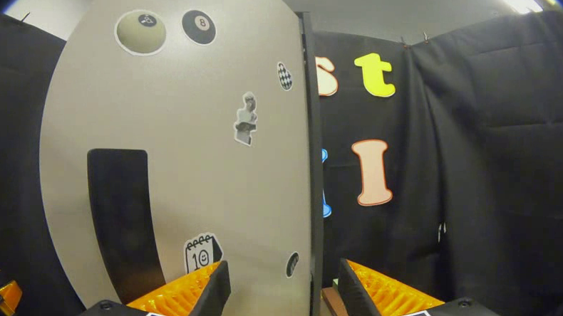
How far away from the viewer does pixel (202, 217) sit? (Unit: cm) 16.6
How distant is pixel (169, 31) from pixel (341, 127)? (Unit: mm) 788
